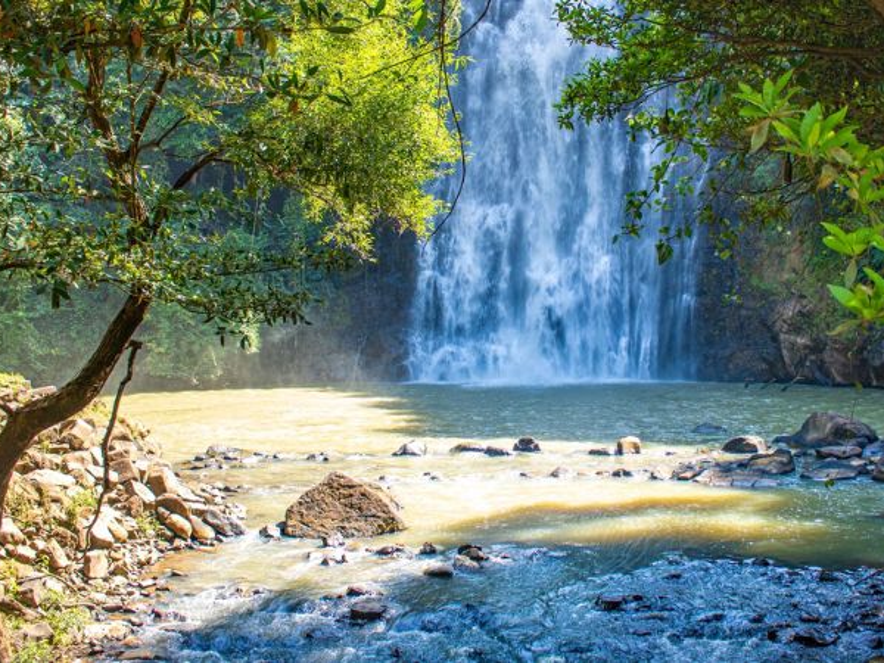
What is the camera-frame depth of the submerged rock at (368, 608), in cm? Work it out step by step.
Edges: (348, 610), (388, 610)
Physical size parallel to the image plane ~ 37.6 cm
Apparent size = 388 - 348 = 40 px
Focal length ~ 930 px
Depth = focal length * physical size / apparent size = 930 * 37.6 / 40 = 874.2 cm
